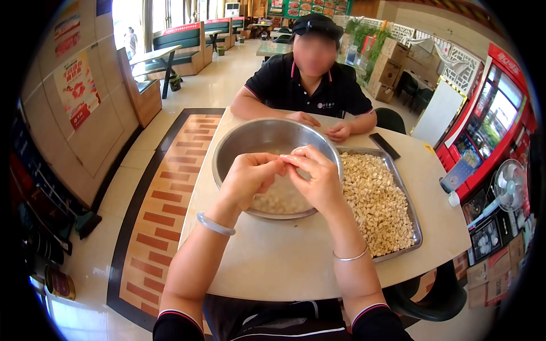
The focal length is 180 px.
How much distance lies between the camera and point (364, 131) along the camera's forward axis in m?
0.643

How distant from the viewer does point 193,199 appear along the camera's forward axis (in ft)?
1.404

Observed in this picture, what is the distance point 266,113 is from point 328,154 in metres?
0.283

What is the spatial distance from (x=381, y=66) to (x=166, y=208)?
3.626m

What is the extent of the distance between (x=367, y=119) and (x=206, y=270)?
74.3 cm

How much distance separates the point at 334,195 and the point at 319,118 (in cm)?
47.6

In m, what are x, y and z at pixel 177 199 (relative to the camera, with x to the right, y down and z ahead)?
(-0.741, 0.209, 1.167)

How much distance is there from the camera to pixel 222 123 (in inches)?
25.02

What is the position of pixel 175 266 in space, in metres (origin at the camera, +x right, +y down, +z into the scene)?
(-0.177, 0.166, 0.240)

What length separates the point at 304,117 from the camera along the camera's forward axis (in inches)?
21.67

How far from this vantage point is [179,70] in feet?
7.145

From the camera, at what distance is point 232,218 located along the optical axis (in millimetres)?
266

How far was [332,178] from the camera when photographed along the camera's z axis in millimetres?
252

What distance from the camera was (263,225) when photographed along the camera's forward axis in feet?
1.332

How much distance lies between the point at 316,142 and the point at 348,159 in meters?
0.158

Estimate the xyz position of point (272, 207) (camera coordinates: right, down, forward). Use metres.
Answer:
(-0.005, 0.079, 0.394)

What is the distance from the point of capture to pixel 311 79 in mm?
622
